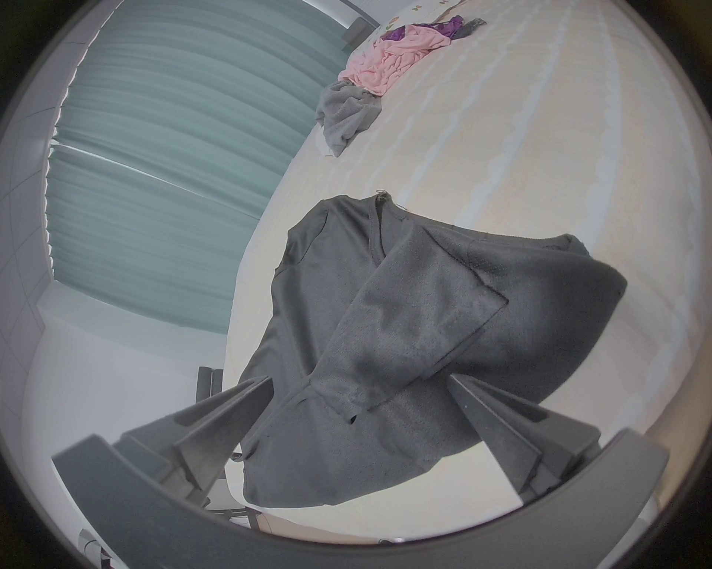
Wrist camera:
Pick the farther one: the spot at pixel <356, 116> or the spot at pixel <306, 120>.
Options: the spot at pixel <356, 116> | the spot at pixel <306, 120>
the spot at pixel <306, 120>
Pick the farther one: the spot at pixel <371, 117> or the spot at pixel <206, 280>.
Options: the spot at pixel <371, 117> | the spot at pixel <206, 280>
the spot at pixel <206, 280>
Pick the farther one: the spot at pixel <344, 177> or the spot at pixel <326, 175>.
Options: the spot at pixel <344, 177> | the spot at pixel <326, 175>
the spot at pixel <326, 175>
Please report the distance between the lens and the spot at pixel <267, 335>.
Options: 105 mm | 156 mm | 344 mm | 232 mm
344 mm
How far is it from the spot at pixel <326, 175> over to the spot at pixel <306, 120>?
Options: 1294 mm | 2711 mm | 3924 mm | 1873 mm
1294 mm
